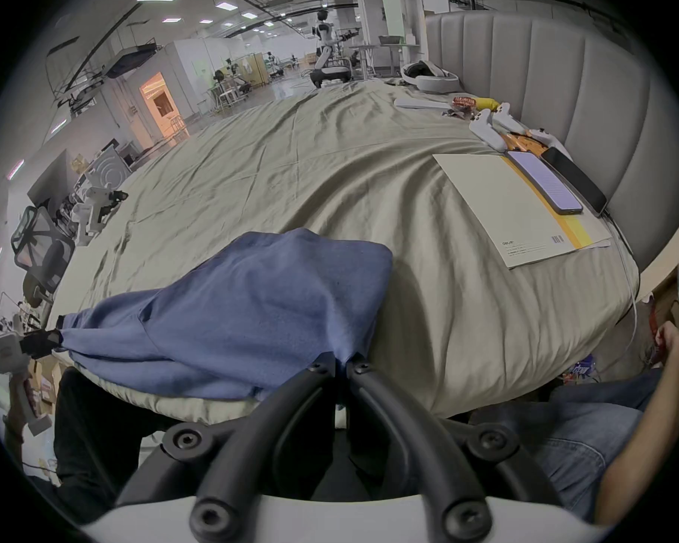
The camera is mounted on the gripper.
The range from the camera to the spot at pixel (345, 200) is 246 millimetres.
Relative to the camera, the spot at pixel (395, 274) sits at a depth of 184 millimetres.
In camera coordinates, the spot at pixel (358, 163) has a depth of 286 millimetres.
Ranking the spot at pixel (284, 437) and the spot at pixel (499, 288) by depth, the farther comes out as the spot at pixel (499, 288).
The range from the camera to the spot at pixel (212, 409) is 139 millimetres.
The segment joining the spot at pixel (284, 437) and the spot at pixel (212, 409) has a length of 146 millimetres.
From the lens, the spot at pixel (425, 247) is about 195 millimetres away.
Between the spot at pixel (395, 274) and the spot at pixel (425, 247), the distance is 44 millimetres.
